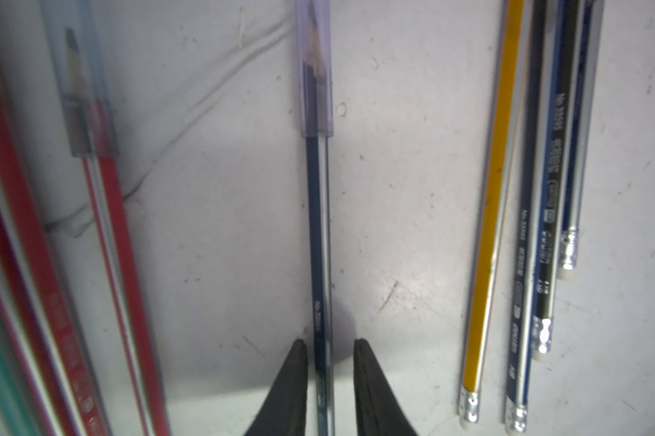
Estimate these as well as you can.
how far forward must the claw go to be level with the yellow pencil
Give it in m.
0.038 m
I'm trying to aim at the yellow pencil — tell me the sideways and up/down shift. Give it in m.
right: 0.061 m and up: 0.106 m
